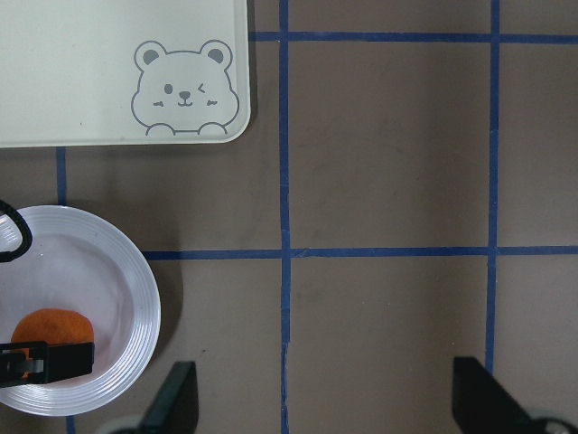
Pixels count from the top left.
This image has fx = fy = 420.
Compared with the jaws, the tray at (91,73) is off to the left.
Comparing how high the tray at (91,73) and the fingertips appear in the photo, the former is higher.
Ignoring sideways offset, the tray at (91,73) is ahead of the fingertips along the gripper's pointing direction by 31.1 cm.
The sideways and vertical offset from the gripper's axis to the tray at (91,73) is 22.7 cm to the left and 17.8 cm up.
